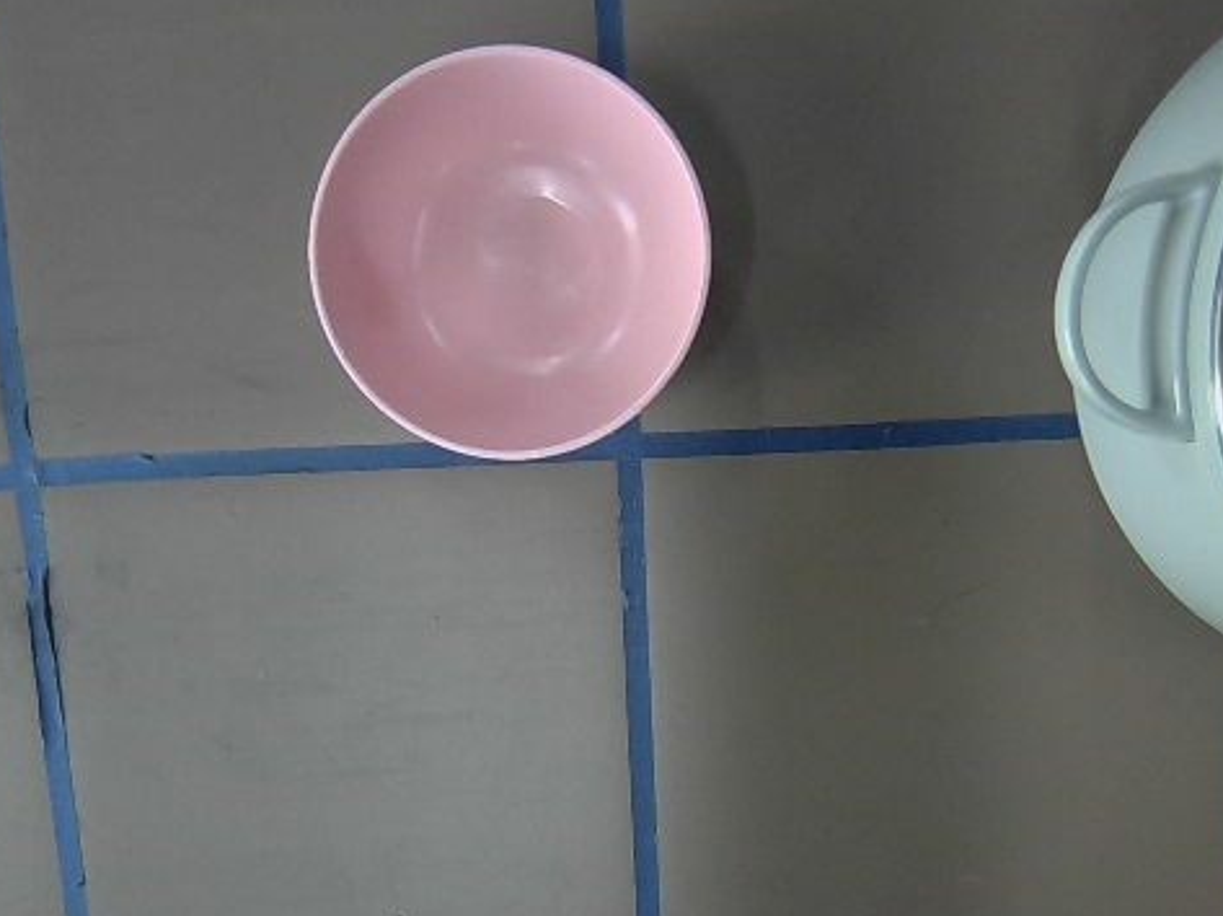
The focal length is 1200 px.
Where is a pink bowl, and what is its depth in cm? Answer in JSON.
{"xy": [510, 223], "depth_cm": 44.1}
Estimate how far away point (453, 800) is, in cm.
48.5
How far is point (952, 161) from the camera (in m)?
0.438
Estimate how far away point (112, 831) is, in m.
0.494
